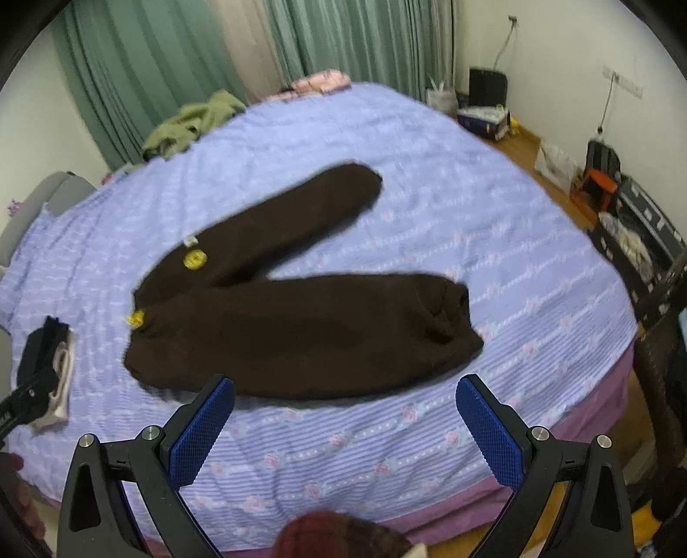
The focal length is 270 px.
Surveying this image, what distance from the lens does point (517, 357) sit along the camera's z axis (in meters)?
0.274

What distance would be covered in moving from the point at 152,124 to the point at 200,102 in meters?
0.464

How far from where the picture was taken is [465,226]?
0.418 m

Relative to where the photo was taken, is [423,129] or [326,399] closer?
[326,399]

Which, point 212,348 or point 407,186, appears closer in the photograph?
point 212,348

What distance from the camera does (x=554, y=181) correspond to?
1295 millimetres

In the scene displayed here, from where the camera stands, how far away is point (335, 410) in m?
0.276

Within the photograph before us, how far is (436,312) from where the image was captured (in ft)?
0.962

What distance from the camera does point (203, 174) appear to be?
68.5 centimetres

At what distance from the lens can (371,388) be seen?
0.270 metres

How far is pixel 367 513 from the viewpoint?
0.722 feet

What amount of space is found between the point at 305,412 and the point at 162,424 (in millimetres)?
229

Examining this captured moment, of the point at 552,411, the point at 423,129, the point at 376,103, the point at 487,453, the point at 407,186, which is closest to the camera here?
the point at 487,453

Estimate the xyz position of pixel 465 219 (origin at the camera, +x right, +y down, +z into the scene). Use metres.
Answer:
(0.211, -0.106, 0.429)

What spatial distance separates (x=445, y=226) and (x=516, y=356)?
0.239m

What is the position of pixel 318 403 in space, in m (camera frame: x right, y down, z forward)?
(-0.029, 0.142, 0.284)

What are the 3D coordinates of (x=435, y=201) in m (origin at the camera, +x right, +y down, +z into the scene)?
(0.171, -0.147, 0.469)

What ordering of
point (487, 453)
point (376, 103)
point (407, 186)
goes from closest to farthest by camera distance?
point (487, 453)
point (407, 186)
point (376, 103)

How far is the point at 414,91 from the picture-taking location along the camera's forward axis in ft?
6.389

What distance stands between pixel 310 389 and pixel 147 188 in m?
0.970

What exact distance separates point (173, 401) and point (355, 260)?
0.347 meters

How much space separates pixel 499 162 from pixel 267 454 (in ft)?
2.516

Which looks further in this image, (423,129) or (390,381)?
(423,129)
